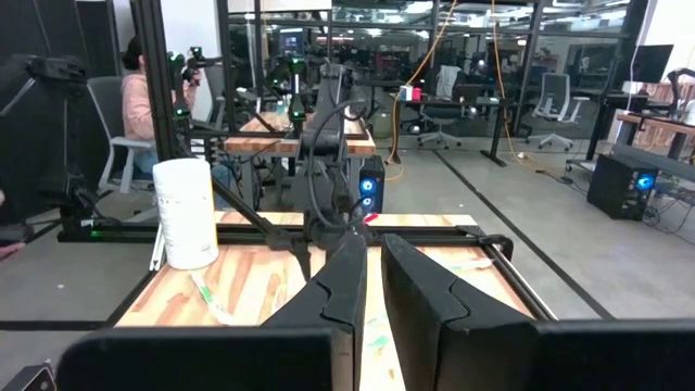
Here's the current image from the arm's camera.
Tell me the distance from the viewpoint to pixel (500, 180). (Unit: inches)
144.4 in.

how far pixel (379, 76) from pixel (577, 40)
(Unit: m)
2.460 m.

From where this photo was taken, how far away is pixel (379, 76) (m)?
4.337 m.

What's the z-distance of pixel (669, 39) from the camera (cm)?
342.6 cm.

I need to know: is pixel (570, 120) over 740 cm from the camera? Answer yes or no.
No.

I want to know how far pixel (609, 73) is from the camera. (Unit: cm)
386.6 cm.

